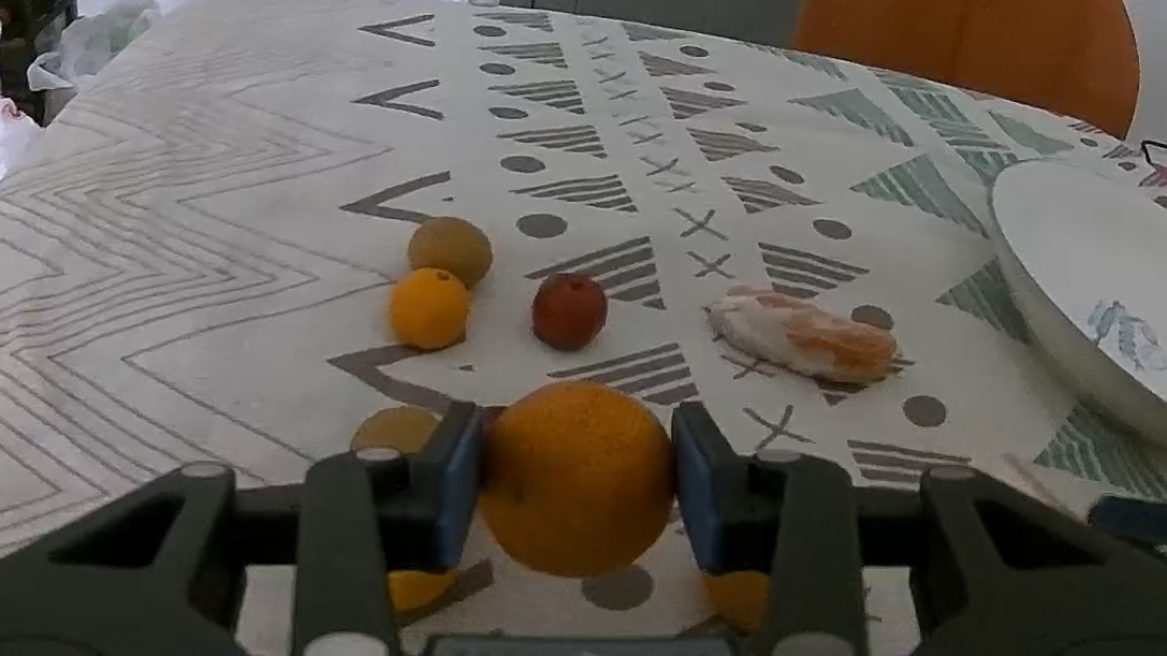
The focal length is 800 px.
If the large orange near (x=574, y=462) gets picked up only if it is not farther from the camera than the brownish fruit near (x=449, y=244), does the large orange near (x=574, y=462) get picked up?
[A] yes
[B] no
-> A
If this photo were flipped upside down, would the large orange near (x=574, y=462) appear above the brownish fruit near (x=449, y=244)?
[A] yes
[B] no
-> A
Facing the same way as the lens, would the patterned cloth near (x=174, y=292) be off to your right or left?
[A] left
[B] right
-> A
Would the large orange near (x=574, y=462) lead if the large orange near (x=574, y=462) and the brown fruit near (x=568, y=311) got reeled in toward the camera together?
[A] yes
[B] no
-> A
